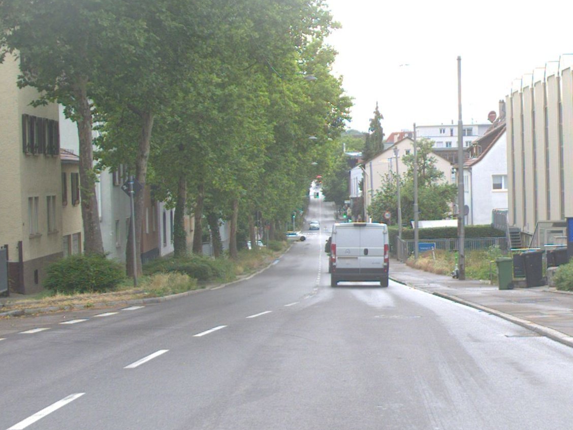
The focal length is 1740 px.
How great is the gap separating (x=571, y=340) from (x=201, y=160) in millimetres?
37853

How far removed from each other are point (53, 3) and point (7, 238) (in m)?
17.0

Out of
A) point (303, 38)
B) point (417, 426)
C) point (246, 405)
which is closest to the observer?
point (417, 426)

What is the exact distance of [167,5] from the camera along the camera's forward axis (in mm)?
39050

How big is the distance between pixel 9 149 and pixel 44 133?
2.42 meters

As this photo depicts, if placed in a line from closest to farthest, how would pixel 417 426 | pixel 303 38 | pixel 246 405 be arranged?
pixel 417 426 < pixel 246 405 < pixel 303 38

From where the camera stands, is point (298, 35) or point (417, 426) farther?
point (298, 35)

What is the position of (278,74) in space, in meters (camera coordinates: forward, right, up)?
(72.30, -0.35, 5.75)

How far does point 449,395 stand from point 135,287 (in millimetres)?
25935

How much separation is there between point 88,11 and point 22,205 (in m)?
24.1

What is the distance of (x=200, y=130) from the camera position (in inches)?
2363

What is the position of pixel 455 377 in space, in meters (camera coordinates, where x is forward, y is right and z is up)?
(17.32, 1.69, -1.62)

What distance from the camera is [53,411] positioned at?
47.1 feet

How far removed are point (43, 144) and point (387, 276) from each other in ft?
44.0

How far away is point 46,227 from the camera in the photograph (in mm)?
63690

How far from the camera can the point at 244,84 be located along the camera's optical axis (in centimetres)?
6143

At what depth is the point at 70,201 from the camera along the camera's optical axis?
69.2 m

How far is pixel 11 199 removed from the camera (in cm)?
6117

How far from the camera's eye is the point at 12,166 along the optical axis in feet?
201

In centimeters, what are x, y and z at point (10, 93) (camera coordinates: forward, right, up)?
(6119, -963, 420)

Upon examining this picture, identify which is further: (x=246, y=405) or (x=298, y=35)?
(x=298, y=35)

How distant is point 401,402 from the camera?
14684mm

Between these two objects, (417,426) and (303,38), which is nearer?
(417,426)
